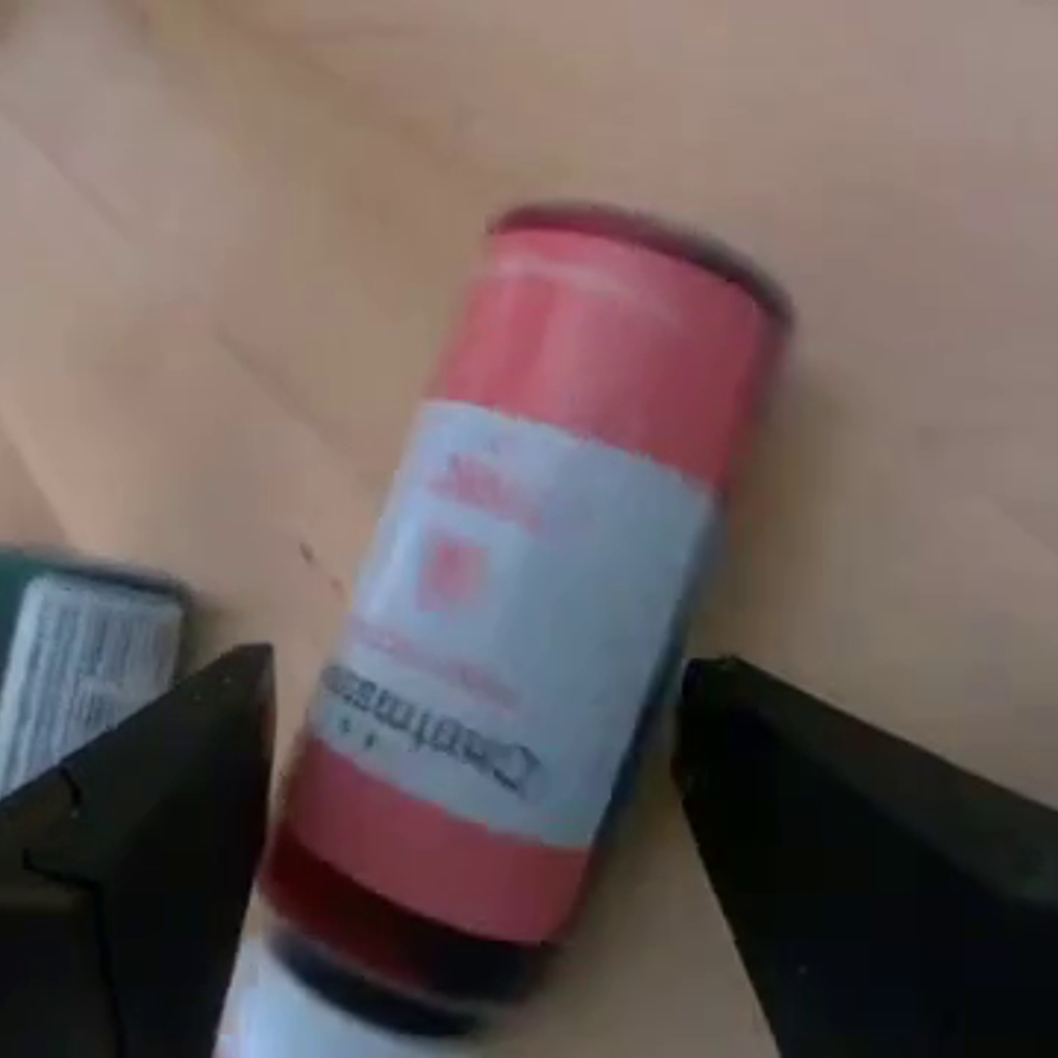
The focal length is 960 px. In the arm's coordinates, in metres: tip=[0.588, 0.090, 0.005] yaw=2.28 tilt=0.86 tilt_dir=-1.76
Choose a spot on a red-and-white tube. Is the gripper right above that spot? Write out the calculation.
Red-and-white tube: at (506, 706)
Where the gripper would land: (487, 685)
Offset right in the image ≈ 0.011 m
Offset up in the image ≈ -0.004 m
Image right, in the arm's axes = (cos(yaw), sin(yaw)) = (cos(2.28), sin(2.28)) = (-0.651, 0.759)
Image up, in the arm's axes = (-sin(yaw), cos(yaw)) = (-0.759, -0.651)
Move = offset right × image right + offset up × image up = 0.011 × (-0.651, 0.759) + (-0.004) × (-0.759, -0.651) = (-0.004, 0.011) m
New position = tip + move = (0.588, 0.090) + (-0.004, 0.011) = (0.584, 0.101) m
Distance to move = √((-0.004)² + 0.011²) = 0.012 m
Lined up (within 0.02 m)? 0.012 < 0.02, so yes
